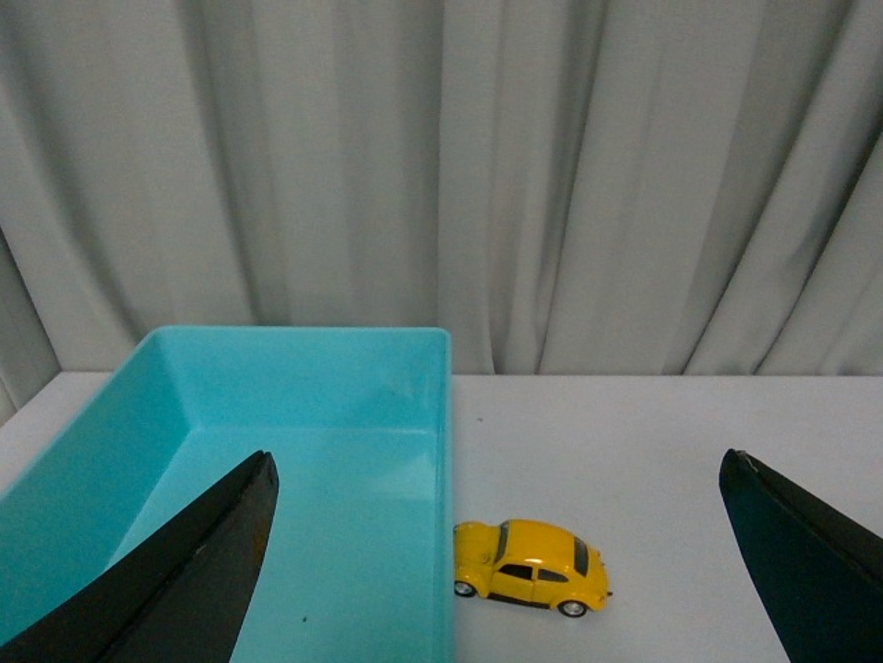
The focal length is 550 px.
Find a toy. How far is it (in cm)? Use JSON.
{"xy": [529, 562], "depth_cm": 33.5}
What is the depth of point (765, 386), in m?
0.56
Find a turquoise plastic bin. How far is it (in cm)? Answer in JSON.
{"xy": [348, 406], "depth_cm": 47.9}
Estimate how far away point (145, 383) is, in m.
0.43
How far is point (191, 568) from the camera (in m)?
0.07
